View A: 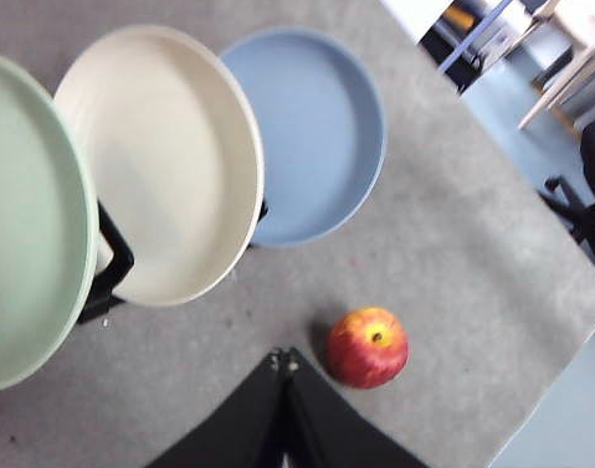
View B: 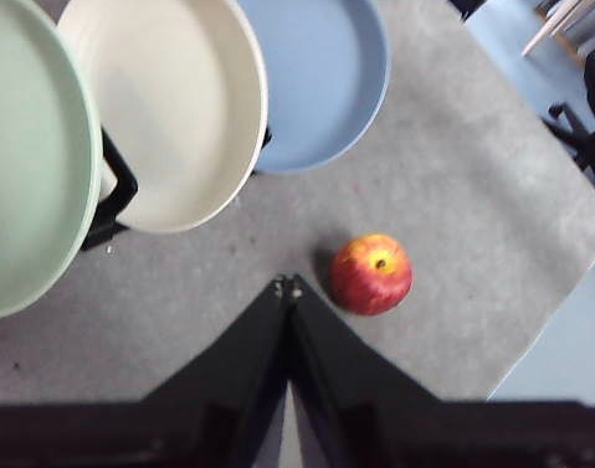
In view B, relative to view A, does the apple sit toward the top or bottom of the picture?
Top

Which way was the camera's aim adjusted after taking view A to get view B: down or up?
Down

